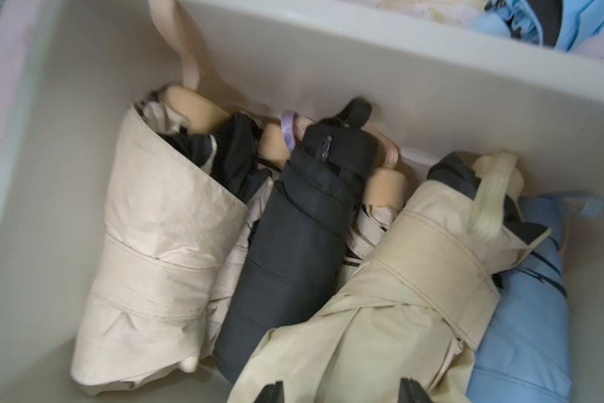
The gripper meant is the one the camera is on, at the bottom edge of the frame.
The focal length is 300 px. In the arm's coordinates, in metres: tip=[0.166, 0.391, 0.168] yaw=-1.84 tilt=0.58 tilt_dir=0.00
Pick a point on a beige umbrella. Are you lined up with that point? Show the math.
Beige umbrella: pixel (377, 313)
Where the gripper would land: (349, 373)
Gap right in the picture ≈ 0.010 m
Gap up in the picture ≈ 0.020 m
Picture right, in the arm's axes = (cos(yaw), sin(yaw)) = (cos(-1.84), sin(-1.84)) = (-0.266, -0.964)
Picture up, in the arm's axes = (-sin(yaw), cos(yaw)) = (0.964, -0.266)
Move = gap right * picture right + gap up * picture up = 0.010 * (-0.266, -0.964) + 0.020 * (0.964, -0.266) = (0.017, -0.015) m
Goal = tip + move = (0.166, 0.391) + (0.017, -0.015) = (0.183, 0.376) m
Length of the move = sqrt(0.017^2 + (-0.015)^2) = 0.023 m
Lined up (within 0.02 m)? 0.023 >= 0.02, so no
